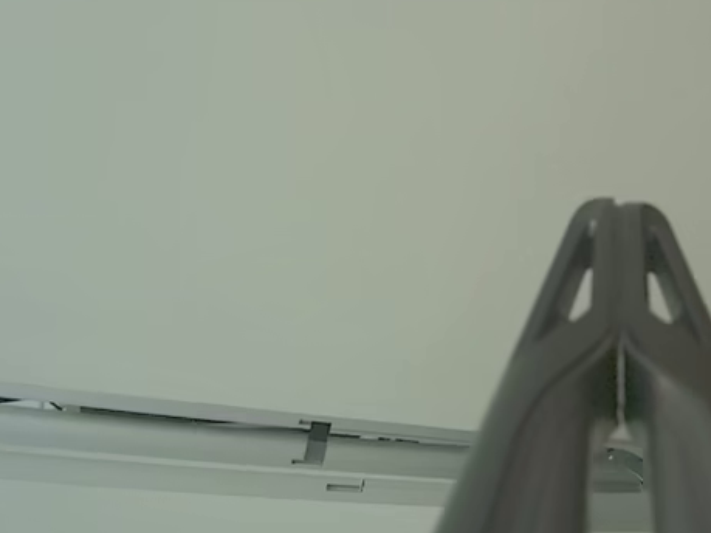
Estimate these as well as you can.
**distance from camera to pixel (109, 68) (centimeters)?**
Roughly 68.5 cm from the viewpoint.

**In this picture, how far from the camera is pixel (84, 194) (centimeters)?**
Approximately 76.8 cm.

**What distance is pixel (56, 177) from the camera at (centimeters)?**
I'd estimate 75.8 cm.

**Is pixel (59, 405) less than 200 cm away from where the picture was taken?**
Yep.

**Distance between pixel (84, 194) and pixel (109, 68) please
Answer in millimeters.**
My estimate is 132 mm.

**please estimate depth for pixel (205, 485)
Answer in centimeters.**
About 82.7 cm.

